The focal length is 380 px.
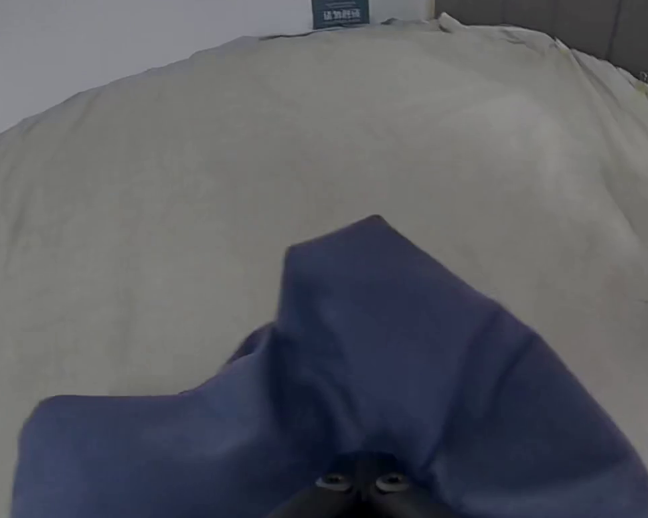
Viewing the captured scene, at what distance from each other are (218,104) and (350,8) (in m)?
0.813

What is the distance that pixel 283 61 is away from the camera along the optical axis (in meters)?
0.589

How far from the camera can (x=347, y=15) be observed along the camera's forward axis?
39.71 inches

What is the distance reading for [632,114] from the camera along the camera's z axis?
0.378m

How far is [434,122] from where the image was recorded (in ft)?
1.163

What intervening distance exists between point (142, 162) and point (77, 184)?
0.074 meters

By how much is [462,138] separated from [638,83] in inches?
17.74

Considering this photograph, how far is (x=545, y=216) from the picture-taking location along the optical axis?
0.786 ft

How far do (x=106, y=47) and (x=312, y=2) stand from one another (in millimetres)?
584

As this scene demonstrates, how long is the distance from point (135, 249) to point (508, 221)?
259 mm

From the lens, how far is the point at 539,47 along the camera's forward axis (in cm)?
60.7

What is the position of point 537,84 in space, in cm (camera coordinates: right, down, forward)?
(28.7, -25.0, 43.8)

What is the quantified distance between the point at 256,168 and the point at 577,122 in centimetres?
35.2

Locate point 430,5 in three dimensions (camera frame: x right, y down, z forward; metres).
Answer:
(0.306, -0.807, 0.995)

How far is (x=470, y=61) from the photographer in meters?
0.523

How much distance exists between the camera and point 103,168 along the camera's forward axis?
13.98 inches

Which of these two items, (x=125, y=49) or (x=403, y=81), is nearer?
(x=403, y=81)

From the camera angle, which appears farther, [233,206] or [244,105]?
[244,105]

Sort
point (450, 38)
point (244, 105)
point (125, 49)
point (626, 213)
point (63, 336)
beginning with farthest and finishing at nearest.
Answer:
point (125, 49) → point (450, 38) → point (244, 105) → point (626, 213) → point (63, 336)

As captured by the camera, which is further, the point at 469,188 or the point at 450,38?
the point at 450,38

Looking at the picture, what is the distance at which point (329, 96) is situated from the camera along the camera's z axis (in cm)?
42.7

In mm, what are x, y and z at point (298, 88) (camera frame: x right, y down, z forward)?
(-37, -222, 463)

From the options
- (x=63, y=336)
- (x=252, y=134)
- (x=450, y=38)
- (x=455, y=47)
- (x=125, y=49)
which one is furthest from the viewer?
(x=125, y=49)
